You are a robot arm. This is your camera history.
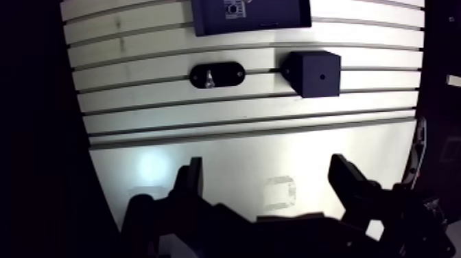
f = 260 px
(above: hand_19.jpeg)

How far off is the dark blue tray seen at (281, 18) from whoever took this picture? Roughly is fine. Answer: About 44cm.
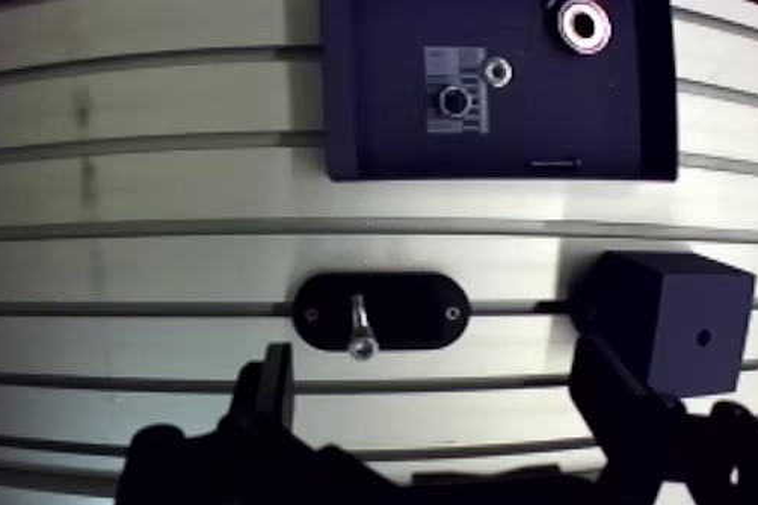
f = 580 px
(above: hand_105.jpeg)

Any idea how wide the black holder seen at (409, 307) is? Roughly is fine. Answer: About 5cm.
